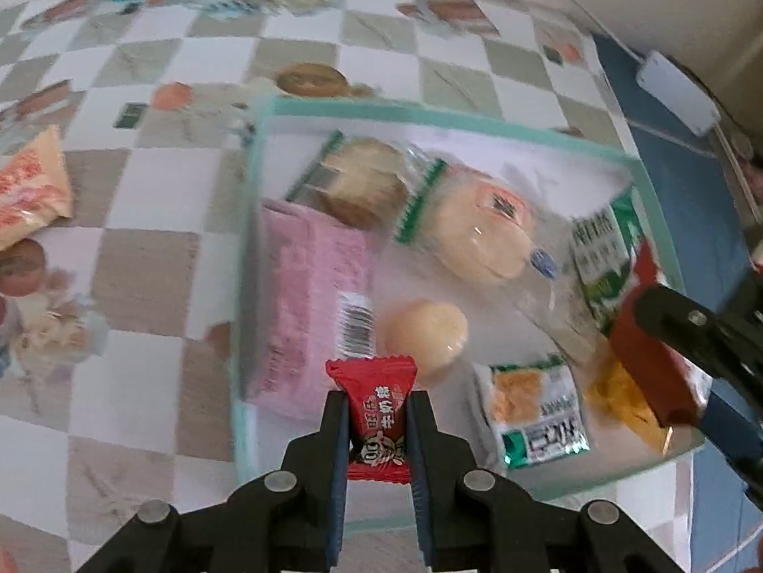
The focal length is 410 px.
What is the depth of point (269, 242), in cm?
19.1
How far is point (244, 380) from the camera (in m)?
0.172
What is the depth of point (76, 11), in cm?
26.5
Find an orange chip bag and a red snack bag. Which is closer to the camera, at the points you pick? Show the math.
Orange chip bag: at (27, 190), depth ≈ 17.6 cm
Red snack bag: at (375, 387), depth ≈ 11.8 cm
Compare the depths: 11.8 < 17.6
Answer: red snack bag
